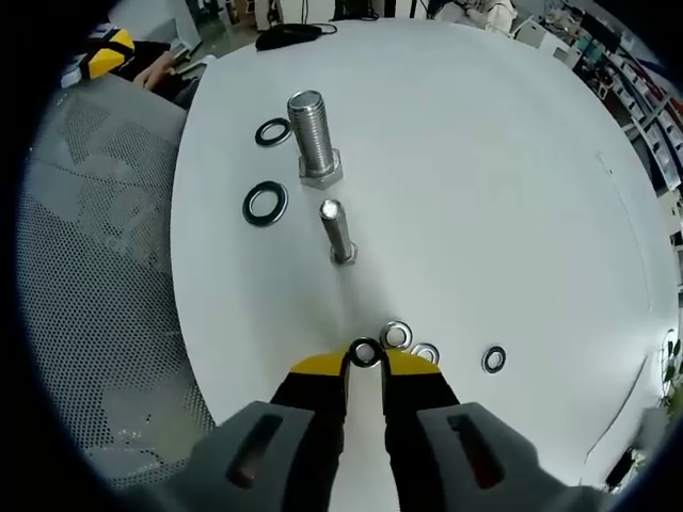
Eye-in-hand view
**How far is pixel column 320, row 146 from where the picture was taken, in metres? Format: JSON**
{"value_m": 0.119}

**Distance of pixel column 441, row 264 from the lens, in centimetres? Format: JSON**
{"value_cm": 13.7}

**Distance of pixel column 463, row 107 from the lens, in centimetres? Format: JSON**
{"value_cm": 17.9}

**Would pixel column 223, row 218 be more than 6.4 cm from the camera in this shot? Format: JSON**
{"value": true}

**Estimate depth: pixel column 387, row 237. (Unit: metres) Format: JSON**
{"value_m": 0.142}

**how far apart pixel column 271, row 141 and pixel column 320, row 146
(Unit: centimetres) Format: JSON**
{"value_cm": 7.8}

